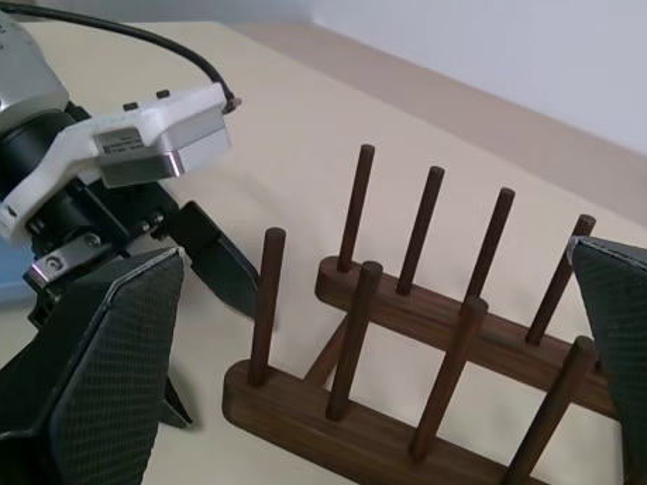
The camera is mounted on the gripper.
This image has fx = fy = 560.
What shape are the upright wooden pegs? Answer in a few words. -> Thin, straight cylinders
How far back from the lens is the rack near (451,353)? (in millimetres) -> 191
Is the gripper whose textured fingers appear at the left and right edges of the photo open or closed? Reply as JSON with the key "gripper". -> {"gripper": "open"}
Could you estimate how far pixel (178,138) is from the camera? (in millimetres) -> 194
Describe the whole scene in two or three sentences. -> A dark brown wooden rack with two rows of upright pegs stands on a pale cream tabletop. At the left is another robot arm with a black gripper and a white-and-silver device mounted on it, with a black cable attached. Dark textured gripper fingers show at the left and right edges, and a plain pale wall is in the background.
Judging from the image, how far is pixel (200,123) from the rack near (451,353)? (in millimetres) -> 122
